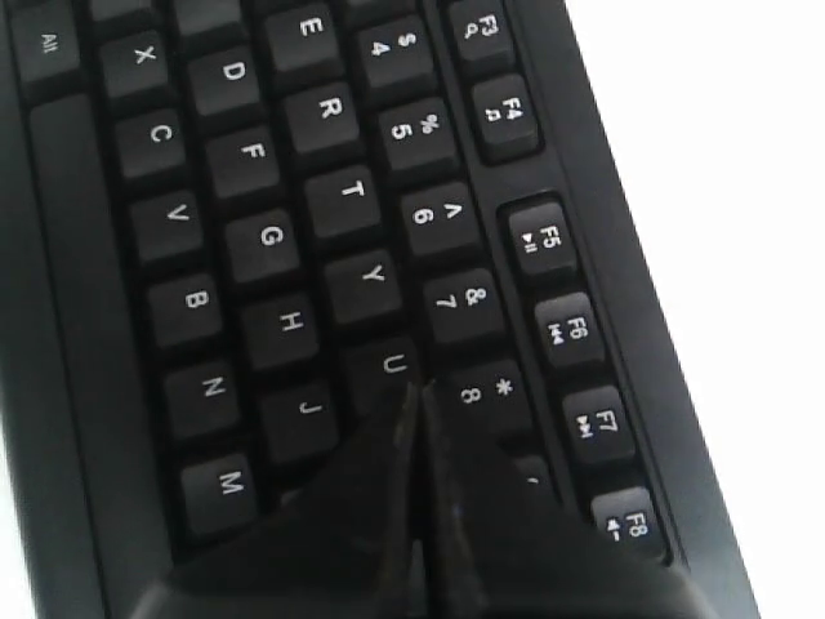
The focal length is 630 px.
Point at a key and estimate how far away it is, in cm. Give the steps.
Pixel: (201, 392)
Endpoints: (168, 408), (237, 391)
Size in the image = sqrt((237 - 168)^2 + (408 - 391)^2) = 71 px
Actual size: about 1.5 cm
Distance from the camera = focal length * actual size / size in the image = 630 * 1.5 / 71 = 13.3 cm
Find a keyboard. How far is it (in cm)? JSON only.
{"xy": [302, 209], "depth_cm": 13.7}
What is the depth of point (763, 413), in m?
0.143
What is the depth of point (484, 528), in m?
0.068
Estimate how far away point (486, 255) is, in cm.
13.2
